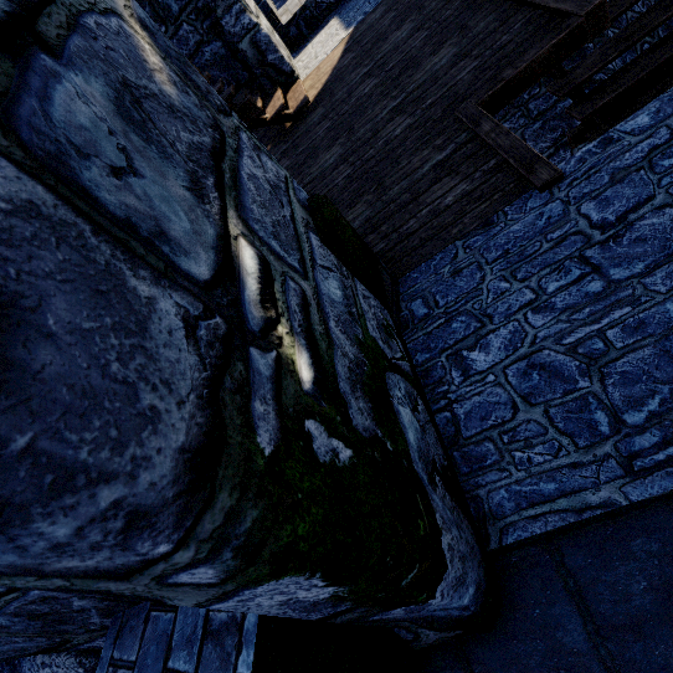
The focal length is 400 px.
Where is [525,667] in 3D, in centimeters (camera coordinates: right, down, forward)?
(74, 130, 152)

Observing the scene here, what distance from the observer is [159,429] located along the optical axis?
0.68 metres

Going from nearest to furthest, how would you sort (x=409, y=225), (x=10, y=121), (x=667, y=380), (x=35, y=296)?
(x=35, y=296), (x=10, y=121), (x=667, y=380), (x=409, y=225)

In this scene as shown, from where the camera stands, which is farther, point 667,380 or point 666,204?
point 666,204

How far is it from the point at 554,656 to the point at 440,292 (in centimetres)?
200

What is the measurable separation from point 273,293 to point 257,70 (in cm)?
718

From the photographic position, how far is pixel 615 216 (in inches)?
90.3

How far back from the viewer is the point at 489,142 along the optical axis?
320cm

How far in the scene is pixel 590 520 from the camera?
165 cm

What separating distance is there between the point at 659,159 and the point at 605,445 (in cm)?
167

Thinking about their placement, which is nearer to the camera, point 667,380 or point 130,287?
point 130,287

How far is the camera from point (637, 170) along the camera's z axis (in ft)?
7.76

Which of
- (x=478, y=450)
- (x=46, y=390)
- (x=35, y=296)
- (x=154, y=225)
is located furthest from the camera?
(x=478, y=450)

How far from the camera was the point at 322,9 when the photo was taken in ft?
27.4

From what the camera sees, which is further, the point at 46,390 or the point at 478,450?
the point at 478,450

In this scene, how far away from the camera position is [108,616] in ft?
5.37

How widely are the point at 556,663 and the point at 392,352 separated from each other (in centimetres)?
148

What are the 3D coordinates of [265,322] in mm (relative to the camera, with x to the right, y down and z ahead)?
(-219, -41, 1199)

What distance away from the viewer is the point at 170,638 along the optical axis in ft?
4.54

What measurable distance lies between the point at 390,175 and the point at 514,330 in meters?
2.27

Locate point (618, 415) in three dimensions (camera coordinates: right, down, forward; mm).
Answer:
(1225, 348, 1769)

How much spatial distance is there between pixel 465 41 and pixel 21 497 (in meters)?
5.30

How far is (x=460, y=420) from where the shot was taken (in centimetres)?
220
